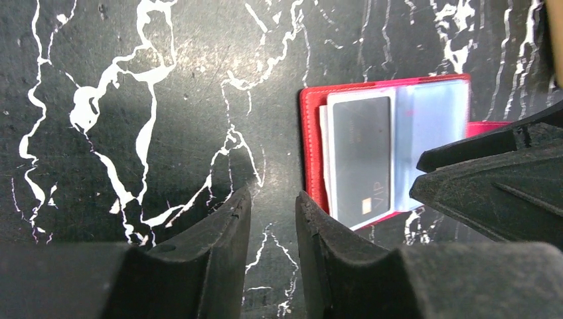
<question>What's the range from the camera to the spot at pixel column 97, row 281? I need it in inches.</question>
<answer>1.2in.</answer>
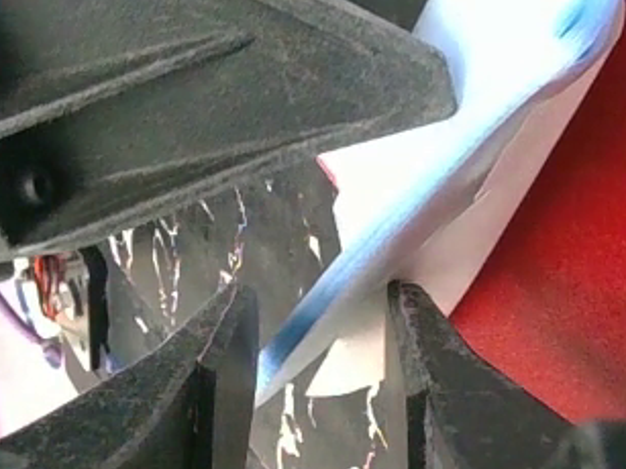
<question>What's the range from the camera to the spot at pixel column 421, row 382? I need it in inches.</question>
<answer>3.9in.</answer>
